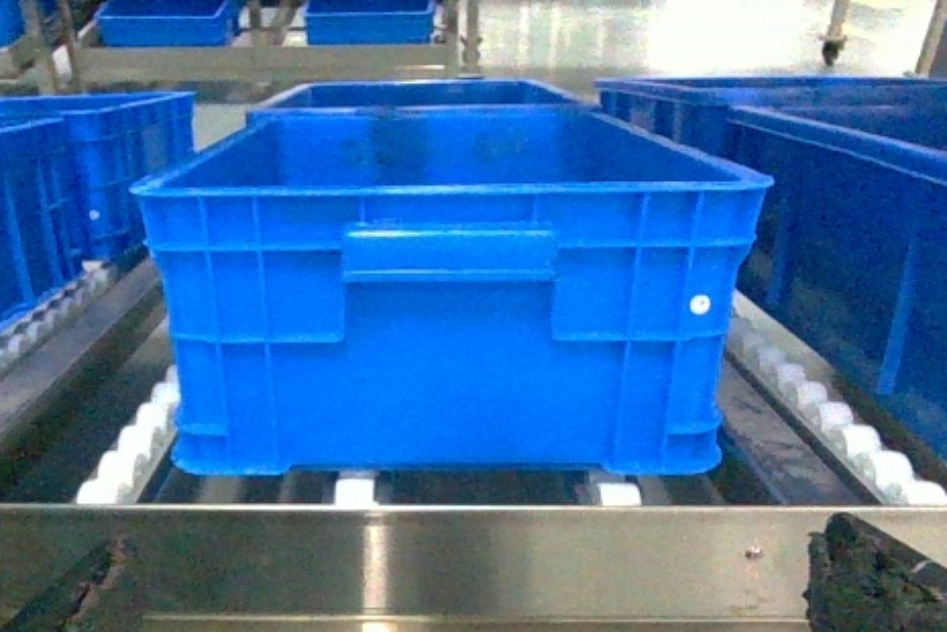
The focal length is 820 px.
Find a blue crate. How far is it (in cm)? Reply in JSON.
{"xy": [449, 288], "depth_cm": 41.2}
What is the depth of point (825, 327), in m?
0.634
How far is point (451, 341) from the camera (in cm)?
42.6
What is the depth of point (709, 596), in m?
0.409
